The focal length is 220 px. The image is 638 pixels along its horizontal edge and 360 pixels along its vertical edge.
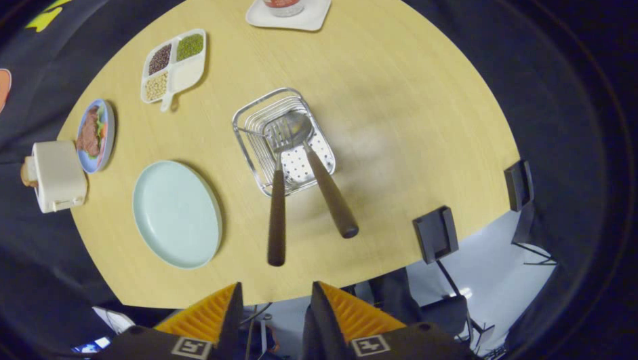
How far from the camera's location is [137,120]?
12.21 inches

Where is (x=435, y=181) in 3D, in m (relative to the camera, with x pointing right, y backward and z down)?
(0.164, -0.274, 0.001)

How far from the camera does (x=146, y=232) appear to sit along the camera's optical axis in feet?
0.988

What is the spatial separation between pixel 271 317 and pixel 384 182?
47.41 inches

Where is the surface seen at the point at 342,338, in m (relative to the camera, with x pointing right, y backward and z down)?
(0.014, -0.068, 0.075)

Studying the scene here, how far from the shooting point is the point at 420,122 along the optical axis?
0.271 metres

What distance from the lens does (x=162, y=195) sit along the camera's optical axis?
30.5 cm

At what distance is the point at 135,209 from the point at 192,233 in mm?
134

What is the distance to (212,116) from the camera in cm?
29.5

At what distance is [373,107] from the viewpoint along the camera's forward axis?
275 mm

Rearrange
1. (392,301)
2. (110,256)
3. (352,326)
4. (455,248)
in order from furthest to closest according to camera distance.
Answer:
(392,301), (110,256), (455,248), (352,326)

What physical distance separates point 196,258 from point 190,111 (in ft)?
0.943

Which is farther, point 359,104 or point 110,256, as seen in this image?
point 110,256

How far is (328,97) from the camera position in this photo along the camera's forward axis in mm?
279

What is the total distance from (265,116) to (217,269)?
0.292 metres

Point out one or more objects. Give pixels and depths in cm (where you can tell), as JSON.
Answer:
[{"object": "wooden counter", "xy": [398, 111], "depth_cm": 27.3}, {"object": "single wire cutlery holder", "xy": [254, 120]}]

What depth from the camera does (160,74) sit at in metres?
0.282

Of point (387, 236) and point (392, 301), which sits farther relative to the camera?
point (392, 301)
